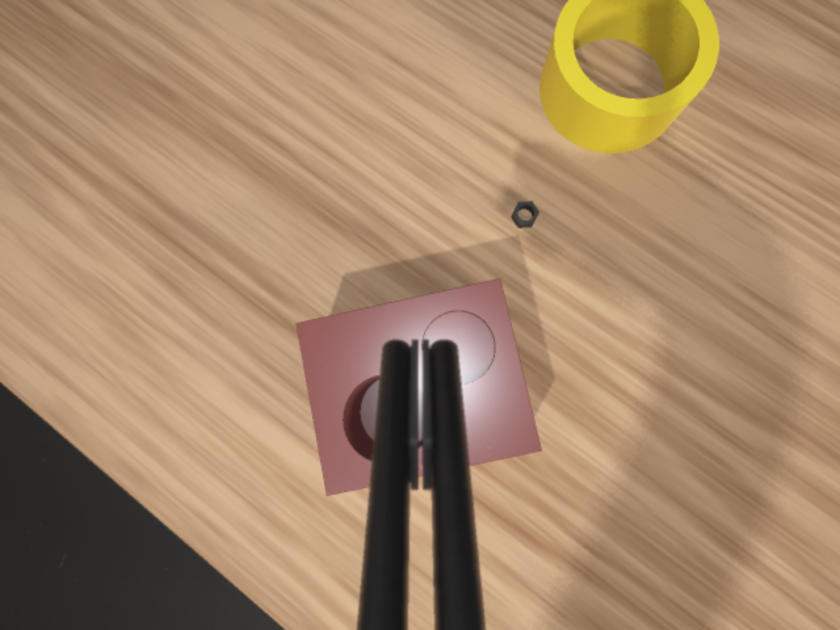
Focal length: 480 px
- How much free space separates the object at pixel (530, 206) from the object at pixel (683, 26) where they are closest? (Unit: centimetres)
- 5 centimetres
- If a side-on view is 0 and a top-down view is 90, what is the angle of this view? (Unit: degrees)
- 82 deg
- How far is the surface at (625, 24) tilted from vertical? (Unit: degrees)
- 0 deg
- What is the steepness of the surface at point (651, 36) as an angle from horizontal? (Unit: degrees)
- 90 deg
